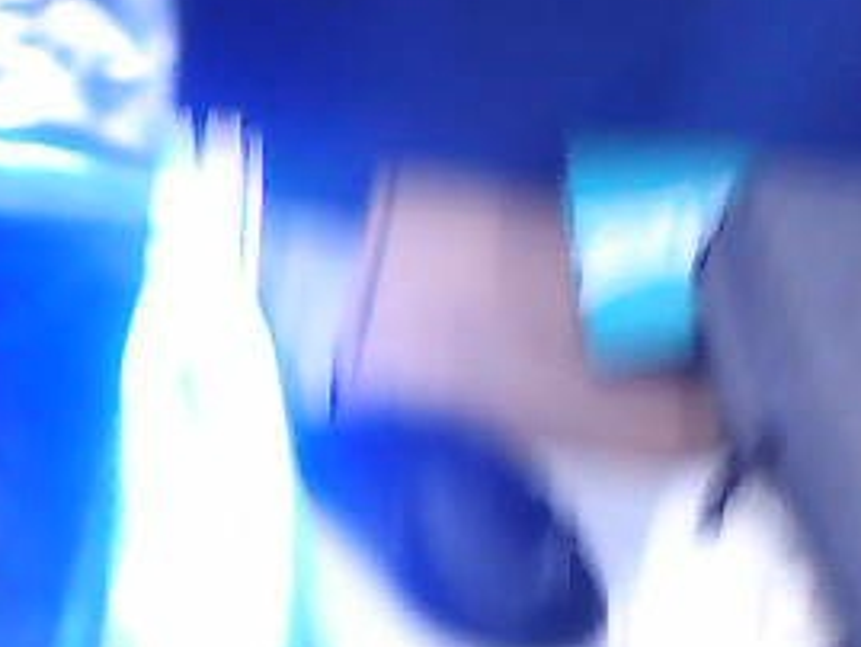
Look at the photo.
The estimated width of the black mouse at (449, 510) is 52 mm.
